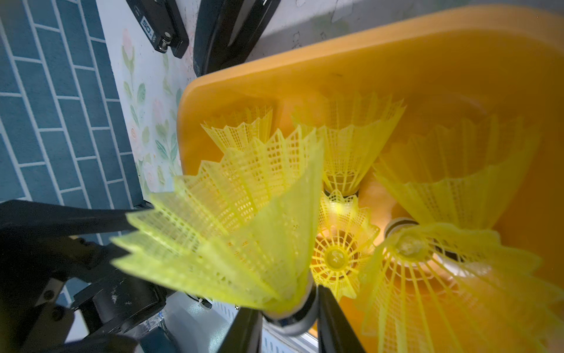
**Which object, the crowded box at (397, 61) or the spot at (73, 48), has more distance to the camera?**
spot at (73, 48)

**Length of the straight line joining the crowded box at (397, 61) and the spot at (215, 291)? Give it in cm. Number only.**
12.1

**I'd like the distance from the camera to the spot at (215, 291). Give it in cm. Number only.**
7.7

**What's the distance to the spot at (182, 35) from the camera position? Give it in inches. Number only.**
9.7

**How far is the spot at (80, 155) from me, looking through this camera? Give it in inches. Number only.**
18.8

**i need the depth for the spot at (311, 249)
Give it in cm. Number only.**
8.1

